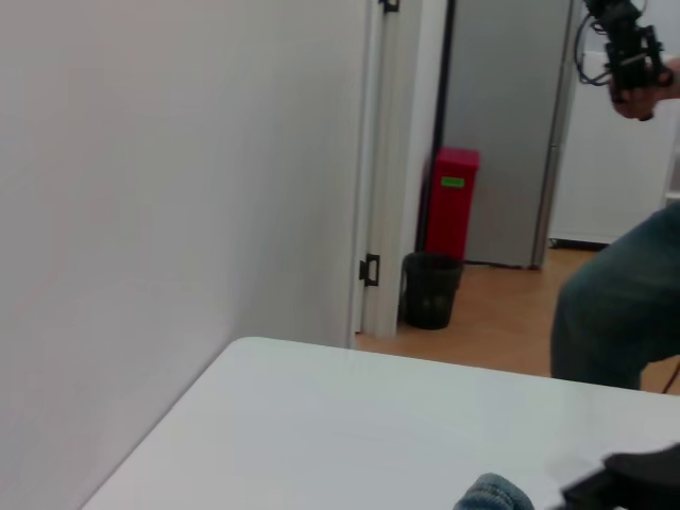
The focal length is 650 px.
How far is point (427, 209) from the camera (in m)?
2.915
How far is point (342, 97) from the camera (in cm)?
120.9
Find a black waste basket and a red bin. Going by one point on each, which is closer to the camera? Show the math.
Black waste basket: at (430, 290), depth: about 253.2 cm
Red bin: at (454, 203), depth: about 286.7 cm
Depths: 253.2 < 286.7
Closer: black waste basket
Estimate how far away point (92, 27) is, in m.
0.445
